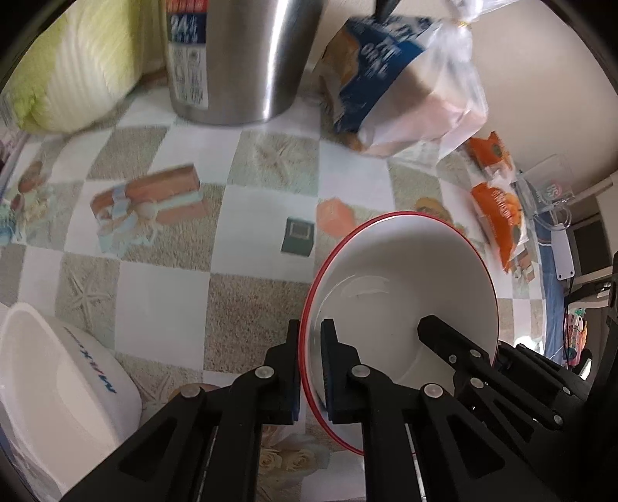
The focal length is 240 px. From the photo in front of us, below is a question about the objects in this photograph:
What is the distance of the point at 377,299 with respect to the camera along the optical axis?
0.489 feet

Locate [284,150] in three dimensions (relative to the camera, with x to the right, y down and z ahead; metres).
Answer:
(-0.019, -0.091, 0.171)

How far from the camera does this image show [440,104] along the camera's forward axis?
0.107 meters

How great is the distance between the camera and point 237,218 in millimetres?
149

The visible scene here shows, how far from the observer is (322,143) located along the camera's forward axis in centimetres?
18.2

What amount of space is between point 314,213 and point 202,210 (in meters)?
0.077

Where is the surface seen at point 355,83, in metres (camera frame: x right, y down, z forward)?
(0.034, -0.130, 0.130)

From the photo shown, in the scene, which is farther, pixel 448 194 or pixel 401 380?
pixel 448 194

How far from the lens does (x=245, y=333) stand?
136 mm

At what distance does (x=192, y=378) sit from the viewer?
12.1 cm

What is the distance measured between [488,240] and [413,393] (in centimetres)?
24.3

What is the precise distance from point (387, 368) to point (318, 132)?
196 mm

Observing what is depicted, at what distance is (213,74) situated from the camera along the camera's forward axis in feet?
0.368

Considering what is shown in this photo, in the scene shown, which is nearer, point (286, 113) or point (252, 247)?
point (252, 247)

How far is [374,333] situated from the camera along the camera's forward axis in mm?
146

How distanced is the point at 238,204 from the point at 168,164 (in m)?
0.068

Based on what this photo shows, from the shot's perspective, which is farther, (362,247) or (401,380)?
(401,380)
